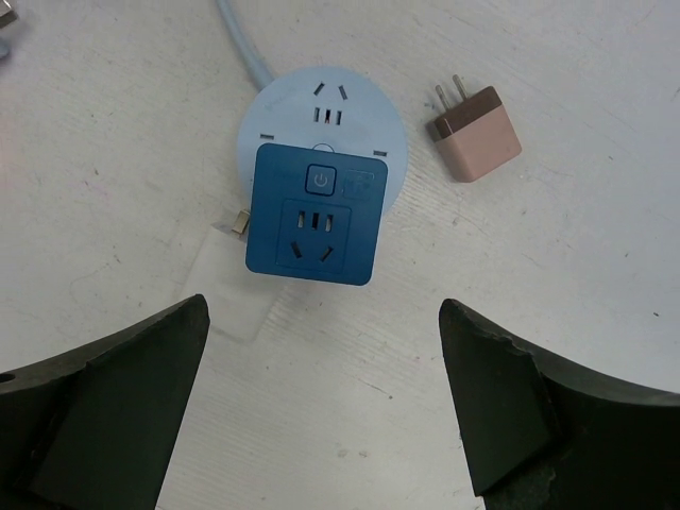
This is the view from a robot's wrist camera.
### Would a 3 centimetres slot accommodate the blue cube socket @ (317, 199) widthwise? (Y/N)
N

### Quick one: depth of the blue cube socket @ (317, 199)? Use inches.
approximately 7.4 inches

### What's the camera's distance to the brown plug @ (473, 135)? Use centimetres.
approximately 24.6 centimetres

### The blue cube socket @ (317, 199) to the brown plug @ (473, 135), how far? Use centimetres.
approximately 11.7 centimetres

